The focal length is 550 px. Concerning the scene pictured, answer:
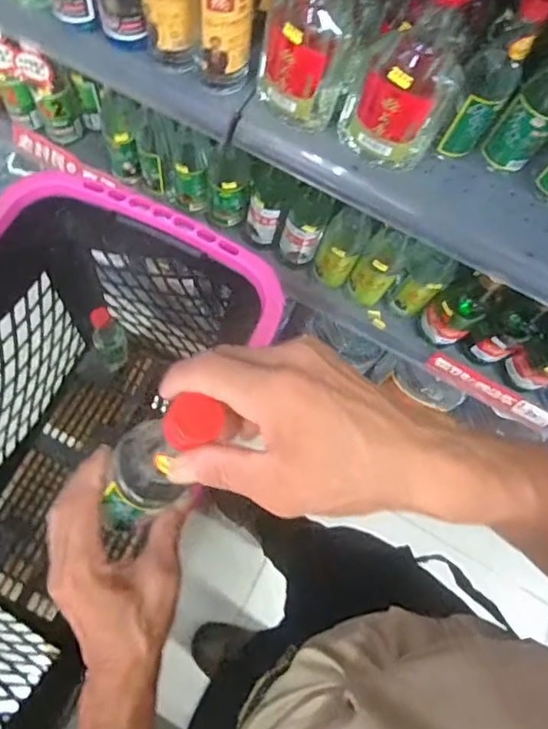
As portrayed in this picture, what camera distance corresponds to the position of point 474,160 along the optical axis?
619 mm

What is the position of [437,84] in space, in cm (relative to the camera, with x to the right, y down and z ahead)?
(15.9, -27.2, 50.3)

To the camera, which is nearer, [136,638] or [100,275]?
[136,638]

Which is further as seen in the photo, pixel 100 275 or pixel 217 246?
pixel 100 275

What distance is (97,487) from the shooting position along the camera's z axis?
1.278 feet

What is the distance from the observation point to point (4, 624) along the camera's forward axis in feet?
2.758

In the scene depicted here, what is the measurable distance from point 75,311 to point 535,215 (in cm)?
69.9

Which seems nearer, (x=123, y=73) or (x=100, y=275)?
(x=123, y=73)

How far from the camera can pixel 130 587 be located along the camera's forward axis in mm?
378

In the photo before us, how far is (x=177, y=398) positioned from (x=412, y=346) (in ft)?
2.370

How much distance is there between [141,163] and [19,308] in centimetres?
30.3

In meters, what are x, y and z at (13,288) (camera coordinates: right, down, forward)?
(-0.356, -0.107, 0.729)

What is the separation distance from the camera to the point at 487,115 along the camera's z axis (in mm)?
554

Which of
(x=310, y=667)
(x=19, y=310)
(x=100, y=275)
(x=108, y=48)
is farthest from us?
(x=100, y=275)

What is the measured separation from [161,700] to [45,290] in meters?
0.844

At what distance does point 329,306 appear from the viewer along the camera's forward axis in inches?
37.98

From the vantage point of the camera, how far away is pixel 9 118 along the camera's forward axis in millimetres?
912

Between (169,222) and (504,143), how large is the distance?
39.6cm

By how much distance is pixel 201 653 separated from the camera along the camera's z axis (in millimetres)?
1242

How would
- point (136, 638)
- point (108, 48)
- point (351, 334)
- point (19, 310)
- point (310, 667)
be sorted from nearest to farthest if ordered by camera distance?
point (136, 638), point (310, 667), point (108, 48), point (19, 310), point (351, 334)

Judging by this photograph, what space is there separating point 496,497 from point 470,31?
0.461 meters

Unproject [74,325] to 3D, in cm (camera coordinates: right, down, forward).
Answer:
(-34.6, -7.3, 93.8)

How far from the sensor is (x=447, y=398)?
982mm
